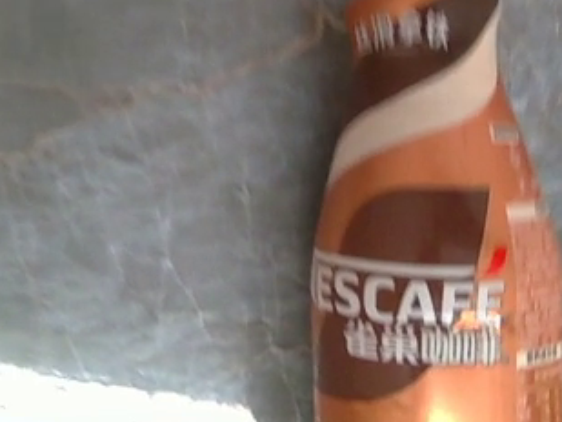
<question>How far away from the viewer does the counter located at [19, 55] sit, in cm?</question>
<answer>It's about 16.3 cm away.</answer>
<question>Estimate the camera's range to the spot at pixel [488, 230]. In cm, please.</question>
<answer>The spot at pixel [488, 230] sits about 15.3 cm away.</answer>
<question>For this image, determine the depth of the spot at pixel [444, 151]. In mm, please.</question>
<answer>155 mm, roughly.</answer>
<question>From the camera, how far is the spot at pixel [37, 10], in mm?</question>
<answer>Close to 162 mm.</answer>
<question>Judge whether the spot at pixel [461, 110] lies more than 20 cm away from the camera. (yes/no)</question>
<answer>No.</answer>
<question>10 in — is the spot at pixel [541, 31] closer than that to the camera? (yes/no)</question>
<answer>Yes.</answer>
